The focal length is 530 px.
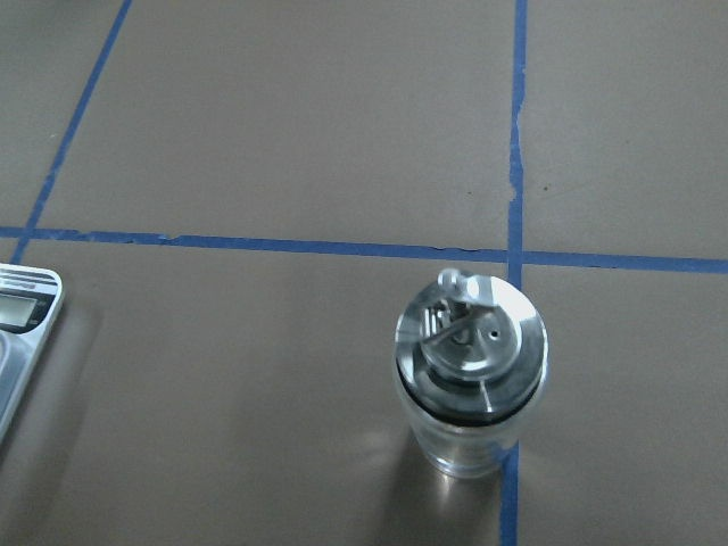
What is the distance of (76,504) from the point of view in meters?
0.340

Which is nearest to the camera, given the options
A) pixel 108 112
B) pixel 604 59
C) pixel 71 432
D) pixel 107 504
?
pixel 107 504

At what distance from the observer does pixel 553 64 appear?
0.439 meters

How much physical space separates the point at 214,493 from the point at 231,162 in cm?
25.8

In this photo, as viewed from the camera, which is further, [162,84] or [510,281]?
[162,84]

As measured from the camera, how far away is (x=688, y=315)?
0.338 m

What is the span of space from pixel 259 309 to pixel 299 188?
0.106 m

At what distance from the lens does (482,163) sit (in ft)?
1.338

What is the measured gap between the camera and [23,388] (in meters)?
0.368

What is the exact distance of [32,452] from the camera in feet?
1.178

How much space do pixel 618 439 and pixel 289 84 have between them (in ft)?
1.245

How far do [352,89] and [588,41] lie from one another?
204mm

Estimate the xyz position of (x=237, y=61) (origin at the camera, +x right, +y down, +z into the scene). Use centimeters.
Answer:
(-12.0, -19.6, 49.2)

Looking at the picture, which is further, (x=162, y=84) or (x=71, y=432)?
(x=162, y=84)

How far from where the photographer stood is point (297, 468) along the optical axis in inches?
13.02

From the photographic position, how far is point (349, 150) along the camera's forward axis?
1.412 ft

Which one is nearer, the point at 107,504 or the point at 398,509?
the point at 398,509

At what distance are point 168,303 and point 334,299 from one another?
0.127m

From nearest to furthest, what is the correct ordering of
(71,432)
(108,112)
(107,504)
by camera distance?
1. (107,504)
2. (71,432)
3. (108,112)

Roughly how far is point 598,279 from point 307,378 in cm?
20.8

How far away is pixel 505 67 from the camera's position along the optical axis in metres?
0.444

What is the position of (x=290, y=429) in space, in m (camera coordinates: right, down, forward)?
(-0.049, 0.103, 0.342)

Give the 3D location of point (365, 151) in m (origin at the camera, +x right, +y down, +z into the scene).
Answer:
(0.000, -0.097, 0.428)
